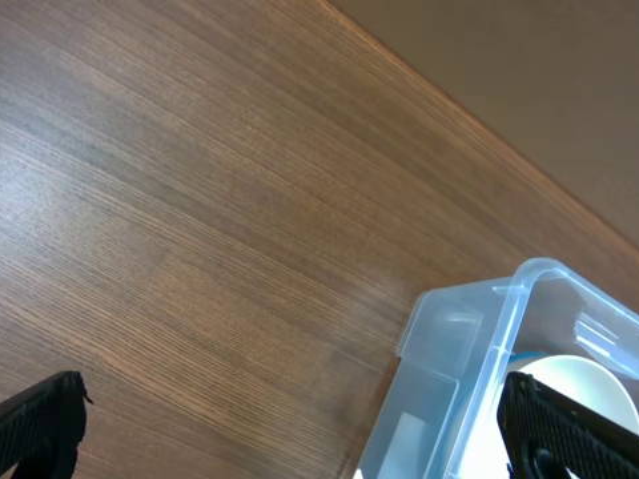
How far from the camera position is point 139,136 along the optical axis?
0.342 m

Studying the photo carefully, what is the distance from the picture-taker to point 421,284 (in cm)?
41.8

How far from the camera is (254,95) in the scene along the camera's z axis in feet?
1.252

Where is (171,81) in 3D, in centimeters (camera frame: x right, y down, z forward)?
(-12.5, -13.3, 35.7)

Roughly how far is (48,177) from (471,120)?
400 mm

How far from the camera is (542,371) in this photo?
358 mm

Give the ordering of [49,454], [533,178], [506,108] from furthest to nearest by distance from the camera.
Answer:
1. [533,178]
2. [506,108]
3. [49,454]

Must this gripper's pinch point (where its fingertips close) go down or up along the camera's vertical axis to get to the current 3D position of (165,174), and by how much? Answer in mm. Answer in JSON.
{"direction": "up", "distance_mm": 87}

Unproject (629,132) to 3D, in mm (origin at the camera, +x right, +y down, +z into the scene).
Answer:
(261, -91, 376)

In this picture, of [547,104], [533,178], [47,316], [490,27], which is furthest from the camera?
[533,178]

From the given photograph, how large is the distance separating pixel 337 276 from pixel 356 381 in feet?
0.308

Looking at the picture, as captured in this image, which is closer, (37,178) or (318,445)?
(37,178)

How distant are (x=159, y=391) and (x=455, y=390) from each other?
21.7 cm

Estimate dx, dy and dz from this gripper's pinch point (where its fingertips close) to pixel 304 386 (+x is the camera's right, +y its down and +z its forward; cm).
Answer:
(-0.7, 9.1, 27.1)

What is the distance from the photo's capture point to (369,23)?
1.377 feet

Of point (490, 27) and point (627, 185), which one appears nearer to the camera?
point (490, 27)

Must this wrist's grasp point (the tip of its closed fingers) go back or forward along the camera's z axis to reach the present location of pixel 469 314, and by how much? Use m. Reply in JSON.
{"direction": "forward", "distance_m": 0.231}

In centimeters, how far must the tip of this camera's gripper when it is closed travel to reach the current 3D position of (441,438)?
22.2

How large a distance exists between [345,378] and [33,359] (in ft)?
0.803

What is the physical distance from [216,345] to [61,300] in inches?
4.75

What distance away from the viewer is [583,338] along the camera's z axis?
36.4 centimetres

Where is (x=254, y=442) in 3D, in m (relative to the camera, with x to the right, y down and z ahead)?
(-0.053, 0.165, 0.346)

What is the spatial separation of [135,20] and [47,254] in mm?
205

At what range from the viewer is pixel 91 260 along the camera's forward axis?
31.9 cm

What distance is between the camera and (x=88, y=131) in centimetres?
32.9

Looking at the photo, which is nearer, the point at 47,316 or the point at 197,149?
the point at 47,316

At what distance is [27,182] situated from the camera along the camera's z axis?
1.017 ft
